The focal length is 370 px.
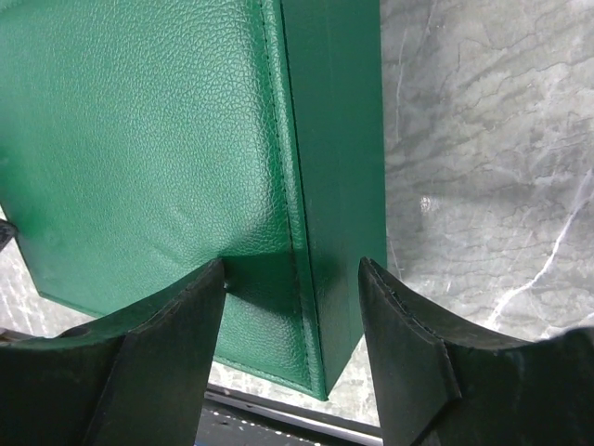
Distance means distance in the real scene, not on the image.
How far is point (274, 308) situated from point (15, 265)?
525 mm

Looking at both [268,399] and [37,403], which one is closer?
[37,403]

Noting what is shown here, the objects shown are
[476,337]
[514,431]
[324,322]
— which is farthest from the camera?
[324,322]

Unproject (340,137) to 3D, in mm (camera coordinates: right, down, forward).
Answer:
(14, -32, 139)

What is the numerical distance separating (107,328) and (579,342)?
0.268ft

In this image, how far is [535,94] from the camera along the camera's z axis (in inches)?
5.80

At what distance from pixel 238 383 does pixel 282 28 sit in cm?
31.2

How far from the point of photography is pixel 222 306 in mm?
141

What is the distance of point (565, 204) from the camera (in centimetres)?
15.6

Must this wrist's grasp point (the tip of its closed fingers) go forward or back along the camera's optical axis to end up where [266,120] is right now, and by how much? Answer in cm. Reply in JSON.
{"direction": "back", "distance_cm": 3.7}

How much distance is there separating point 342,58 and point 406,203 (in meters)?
0.086

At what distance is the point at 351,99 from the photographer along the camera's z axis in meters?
0.145

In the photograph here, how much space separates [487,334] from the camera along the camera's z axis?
0.073 meters

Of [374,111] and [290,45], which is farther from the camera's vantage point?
[374,111]

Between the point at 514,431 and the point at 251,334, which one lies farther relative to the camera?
the point at 251,334

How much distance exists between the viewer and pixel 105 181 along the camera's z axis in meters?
0.162

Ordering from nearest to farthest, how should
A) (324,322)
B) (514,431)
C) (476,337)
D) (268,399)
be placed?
(514,431)
(476,337)
(324,322)
(268,399)

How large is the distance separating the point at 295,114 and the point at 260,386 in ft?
0.900

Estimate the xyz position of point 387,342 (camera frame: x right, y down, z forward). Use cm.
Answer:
(2.2, 3.2, 9.7)

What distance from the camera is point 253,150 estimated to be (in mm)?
118

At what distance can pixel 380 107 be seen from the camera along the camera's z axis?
6.82 inches

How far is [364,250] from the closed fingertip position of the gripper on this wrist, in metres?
0.041

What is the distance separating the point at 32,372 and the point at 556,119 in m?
0.181

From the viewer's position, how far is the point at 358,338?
0.581 ft

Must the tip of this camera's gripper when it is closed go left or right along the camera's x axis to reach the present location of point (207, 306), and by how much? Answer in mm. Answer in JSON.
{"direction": "left", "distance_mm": 27}

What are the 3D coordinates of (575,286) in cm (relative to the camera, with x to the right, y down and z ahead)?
(12.5, 3.0, 16.6)

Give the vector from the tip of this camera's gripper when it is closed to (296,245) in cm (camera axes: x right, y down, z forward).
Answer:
(0.3, -1.0, -2.3)
